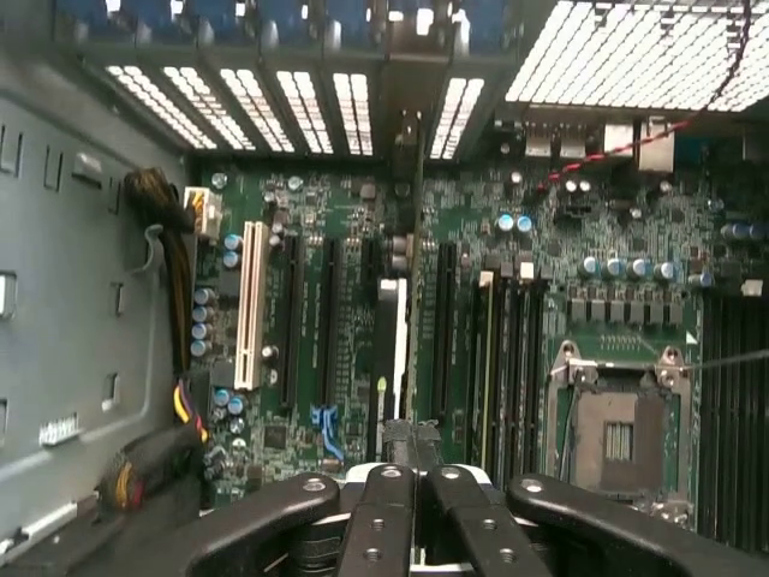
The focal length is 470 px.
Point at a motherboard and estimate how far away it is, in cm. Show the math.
Position in the image: (526, 323)
Edges: (195, 329), (702, 337)
Size in pixels = sqrt((702 - 195)^2 + (337 - 329)^2) = 507 px
Actual size: about 27.0 cm
Distance = focal length * actual size / size in pixels = 470 * 27.0 / 507 = 25.0 cm
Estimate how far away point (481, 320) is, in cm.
24.9
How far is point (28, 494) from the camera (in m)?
0.154
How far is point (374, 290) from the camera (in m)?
0.255
